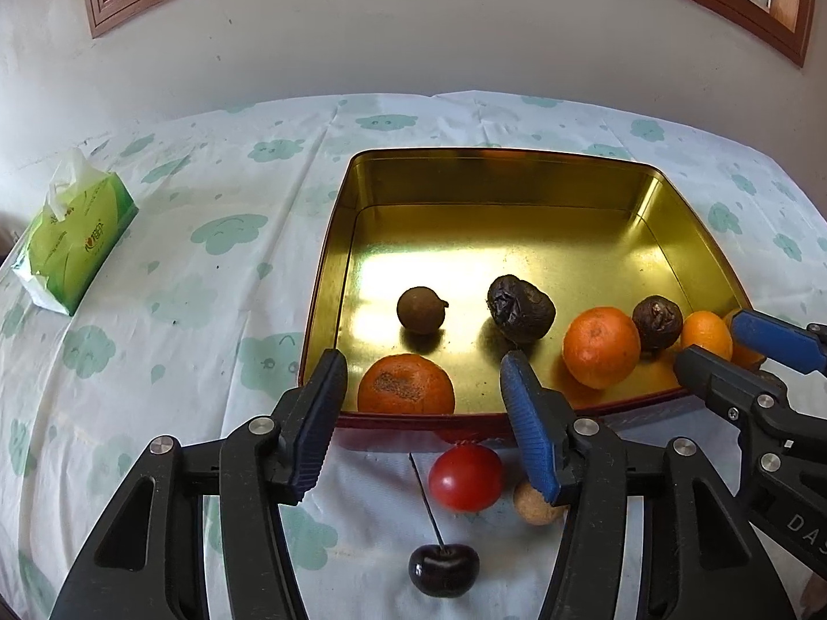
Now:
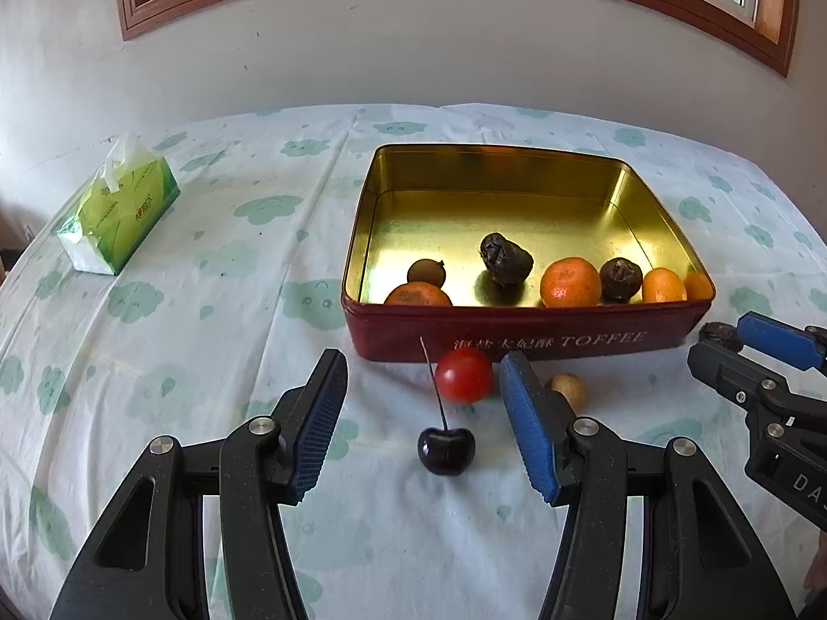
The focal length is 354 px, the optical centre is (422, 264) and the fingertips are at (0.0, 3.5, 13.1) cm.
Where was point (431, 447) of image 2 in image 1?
[426, 570]
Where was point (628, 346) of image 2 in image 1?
[665, 417]
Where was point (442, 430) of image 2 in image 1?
[437, 548]
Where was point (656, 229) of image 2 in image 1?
[697, 255]
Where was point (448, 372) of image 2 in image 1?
[447, 478]
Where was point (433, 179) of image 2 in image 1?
[424, 189]
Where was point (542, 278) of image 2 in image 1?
[567, 336]
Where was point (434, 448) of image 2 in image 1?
[430, 572]
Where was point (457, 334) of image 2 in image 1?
[458, 434]
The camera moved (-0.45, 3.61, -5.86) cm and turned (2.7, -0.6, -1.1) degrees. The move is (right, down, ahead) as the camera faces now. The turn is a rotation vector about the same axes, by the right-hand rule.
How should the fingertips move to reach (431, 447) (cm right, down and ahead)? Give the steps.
Same point in image 1: (426, 570)
Lens distortion: too large to triangulate
Depth by eye ~ 14.6 cm
Right of the camera ~ 0.4 cm
Down from the camera ~ 8.3 cm
From the fingertips = (right, down, depth) - fingertips = (0.4, 8.3, 14.6) - (0.0, 3.5, 13.1) = (0.4, 4.8, 1.5) cm
Would the fingertips close on that exact spot? no
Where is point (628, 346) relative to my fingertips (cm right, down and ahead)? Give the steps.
Same point in image 1: (665, 417)
Lens distortion: too large to triangulate
Depth by eye ~ 19.3 cm
Right of the camera ~ 13.1 cm
Down from the camera ~ 5.2 cm
From the fingertips = (right, down, depth) - fingertips = (13.1, 5.2, 19.3) - (0.0, 3.5, 13.1) = (13.1, 1.7, 6.2) cm
Would the fingertips close on that exact spot? no
